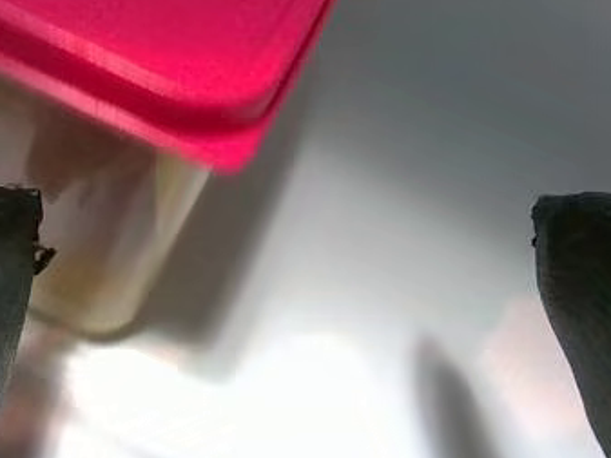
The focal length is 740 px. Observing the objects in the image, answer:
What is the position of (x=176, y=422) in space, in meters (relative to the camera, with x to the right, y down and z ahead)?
(-0.023, 0.033, 0.129)

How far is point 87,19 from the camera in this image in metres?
0.084

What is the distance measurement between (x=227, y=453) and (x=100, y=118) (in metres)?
0.068

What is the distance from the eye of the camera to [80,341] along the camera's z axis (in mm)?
133

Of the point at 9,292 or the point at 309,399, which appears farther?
the point at 309,399

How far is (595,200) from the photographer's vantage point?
9.4 centimetres

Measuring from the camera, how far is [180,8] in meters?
0.091

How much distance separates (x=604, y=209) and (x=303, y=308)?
7.5 centimetres

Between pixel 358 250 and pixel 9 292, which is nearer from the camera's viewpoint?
pixel 9 292

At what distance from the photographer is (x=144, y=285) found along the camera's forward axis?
5.53 inches

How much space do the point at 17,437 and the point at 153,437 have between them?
0.073 feet

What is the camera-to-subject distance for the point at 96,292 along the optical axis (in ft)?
0.443

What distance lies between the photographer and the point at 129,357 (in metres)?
0.134

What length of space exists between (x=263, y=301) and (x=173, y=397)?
29mm

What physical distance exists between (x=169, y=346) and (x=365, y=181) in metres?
0.069

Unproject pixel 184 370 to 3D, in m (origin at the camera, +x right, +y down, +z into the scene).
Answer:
(-0.022, 0.026, 0.136)

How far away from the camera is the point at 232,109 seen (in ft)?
0.280

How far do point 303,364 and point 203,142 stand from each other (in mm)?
71

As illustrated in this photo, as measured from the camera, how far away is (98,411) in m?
0.126

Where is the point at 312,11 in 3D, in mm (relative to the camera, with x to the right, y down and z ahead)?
(1, -30, 100)
